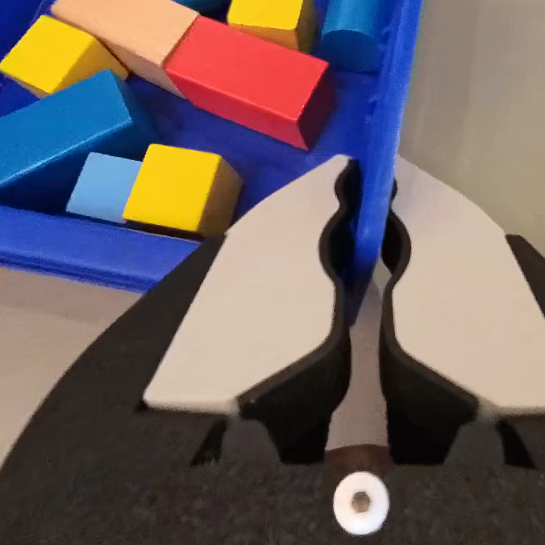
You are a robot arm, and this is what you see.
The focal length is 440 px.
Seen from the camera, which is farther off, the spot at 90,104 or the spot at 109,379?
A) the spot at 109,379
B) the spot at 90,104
B
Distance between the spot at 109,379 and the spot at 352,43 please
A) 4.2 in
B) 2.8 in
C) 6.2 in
C
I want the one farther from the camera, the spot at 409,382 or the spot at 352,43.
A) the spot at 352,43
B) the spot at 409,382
A
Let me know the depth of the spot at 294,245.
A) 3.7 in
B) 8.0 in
A
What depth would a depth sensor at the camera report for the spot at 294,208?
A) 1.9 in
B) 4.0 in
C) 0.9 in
B
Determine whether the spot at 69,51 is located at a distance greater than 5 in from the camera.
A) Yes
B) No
A
